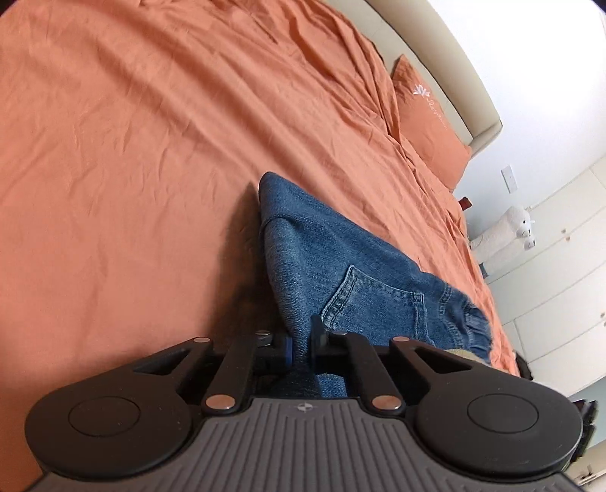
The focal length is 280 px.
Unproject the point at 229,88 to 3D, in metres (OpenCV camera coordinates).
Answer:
(-0.081, -0.178, 0.260)

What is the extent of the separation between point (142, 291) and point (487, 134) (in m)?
1.77

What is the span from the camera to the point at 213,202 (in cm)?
19.4

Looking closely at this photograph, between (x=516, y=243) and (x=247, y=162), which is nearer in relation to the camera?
(x=247, y=162)

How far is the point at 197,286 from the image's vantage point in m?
0.15

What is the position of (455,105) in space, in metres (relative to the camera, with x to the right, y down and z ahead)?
(0.788, -0.771, 1.174)

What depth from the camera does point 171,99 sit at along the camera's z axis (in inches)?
7.84

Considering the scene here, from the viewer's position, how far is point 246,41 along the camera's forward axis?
40.6cm

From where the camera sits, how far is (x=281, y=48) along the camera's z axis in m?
0.57

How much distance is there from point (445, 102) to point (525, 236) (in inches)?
43.04

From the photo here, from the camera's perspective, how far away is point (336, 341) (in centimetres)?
10.7

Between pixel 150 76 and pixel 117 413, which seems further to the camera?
pixel 150 76

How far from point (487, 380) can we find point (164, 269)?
154 millimetres

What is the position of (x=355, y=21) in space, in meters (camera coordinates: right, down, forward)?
(0.203, -0.920, 0.824)

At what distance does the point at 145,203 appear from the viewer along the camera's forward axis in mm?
152

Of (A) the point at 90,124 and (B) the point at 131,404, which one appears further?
(A) the point at 90,124

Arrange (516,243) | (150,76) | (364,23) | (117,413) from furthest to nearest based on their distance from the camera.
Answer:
(516,243) → (364,23) → (150,76) → (117,413)

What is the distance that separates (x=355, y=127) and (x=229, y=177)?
19.45 inches

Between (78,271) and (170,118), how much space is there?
151mm

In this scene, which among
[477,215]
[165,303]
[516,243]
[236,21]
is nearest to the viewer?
[165,303]

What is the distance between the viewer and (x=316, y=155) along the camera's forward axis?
1.206 feet

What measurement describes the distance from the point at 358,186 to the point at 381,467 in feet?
1.29

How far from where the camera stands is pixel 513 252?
5.456 feet
